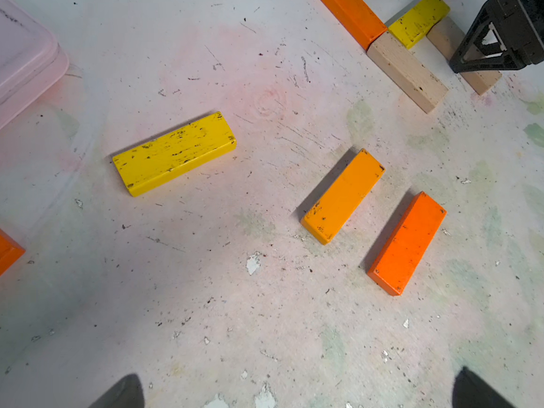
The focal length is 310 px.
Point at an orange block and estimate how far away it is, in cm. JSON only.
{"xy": [403, 252], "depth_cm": 26.4}
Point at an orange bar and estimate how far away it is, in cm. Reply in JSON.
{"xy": [346, 6], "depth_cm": 31.9}
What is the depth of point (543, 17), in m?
0.26
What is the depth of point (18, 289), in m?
0.21
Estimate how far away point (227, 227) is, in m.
0.25
